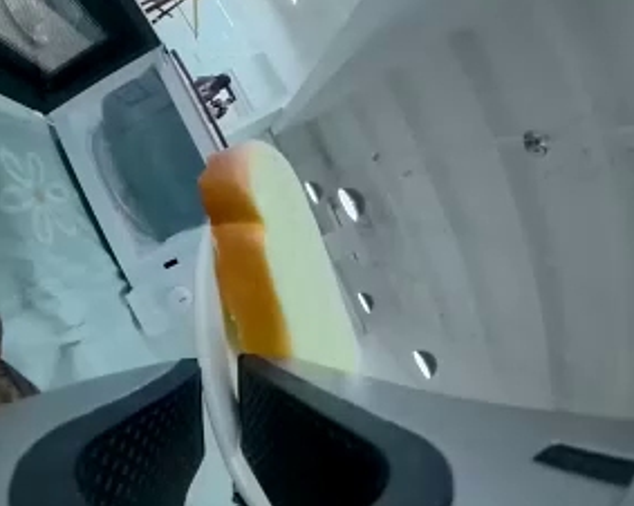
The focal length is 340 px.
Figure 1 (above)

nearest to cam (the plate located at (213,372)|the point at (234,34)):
The plate located at (213,372).
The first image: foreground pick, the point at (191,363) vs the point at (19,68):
The point at (191,363).
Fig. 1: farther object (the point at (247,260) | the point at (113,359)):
The point at (113,359).
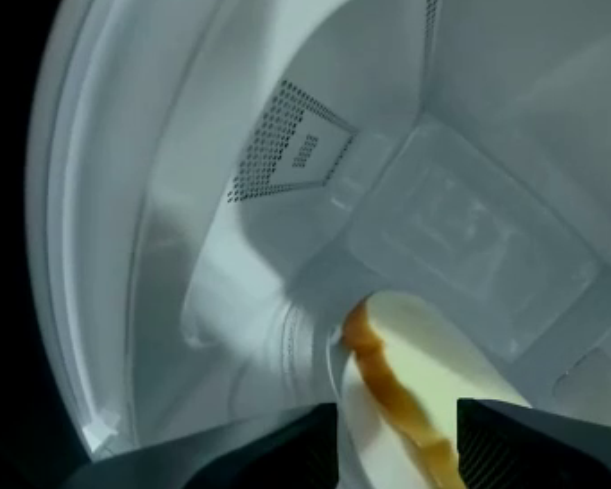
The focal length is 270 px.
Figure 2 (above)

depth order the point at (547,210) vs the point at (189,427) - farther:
The point at (547,210).
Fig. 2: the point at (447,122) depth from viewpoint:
21.8 centimetres.
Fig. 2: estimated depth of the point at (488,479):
5.2 centimetres.
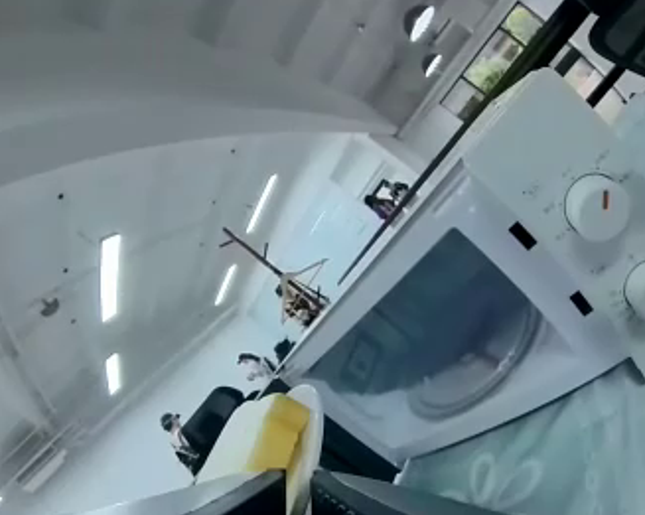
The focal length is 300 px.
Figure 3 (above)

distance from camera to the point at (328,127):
341.3 centimetres.
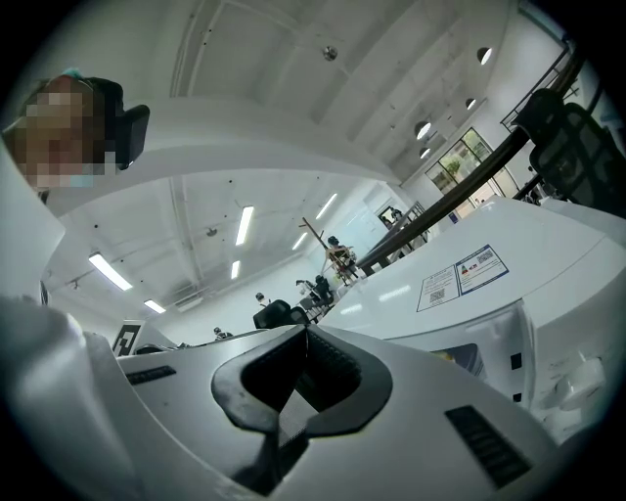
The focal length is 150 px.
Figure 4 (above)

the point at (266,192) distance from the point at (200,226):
174.8 centimetres.
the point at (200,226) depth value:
283.4 centimetres.
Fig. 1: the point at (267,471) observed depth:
10.3 centimetres.
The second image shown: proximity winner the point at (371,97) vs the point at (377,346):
The point at (377,346).
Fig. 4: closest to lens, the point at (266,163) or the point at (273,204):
The point at (266,163).
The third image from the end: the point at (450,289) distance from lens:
27.1 centimetres.
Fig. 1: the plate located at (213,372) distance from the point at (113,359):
38.8 centimetres.
